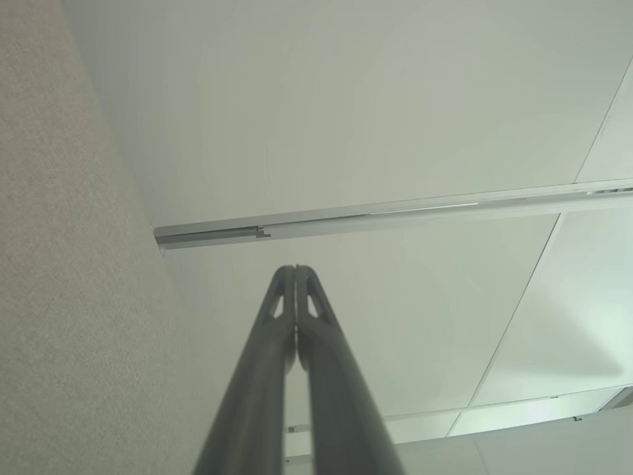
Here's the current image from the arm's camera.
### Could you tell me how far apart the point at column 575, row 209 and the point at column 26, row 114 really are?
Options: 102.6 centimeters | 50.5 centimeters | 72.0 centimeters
102.6 centimeters

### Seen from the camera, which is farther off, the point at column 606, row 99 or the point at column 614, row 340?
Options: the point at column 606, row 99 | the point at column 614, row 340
the point at column 614, row 340

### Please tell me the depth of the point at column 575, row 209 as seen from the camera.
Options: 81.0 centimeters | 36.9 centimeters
81.0 centimeters

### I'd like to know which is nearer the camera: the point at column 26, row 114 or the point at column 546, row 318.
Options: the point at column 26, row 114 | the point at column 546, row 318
the point at column 26, row 114

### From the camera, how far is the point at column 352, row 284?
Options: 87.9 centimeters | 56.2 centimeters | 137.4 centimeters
87.9 centimeters

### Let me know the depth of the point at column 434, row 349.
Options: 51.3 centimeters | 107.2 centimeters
107.2 centimeters

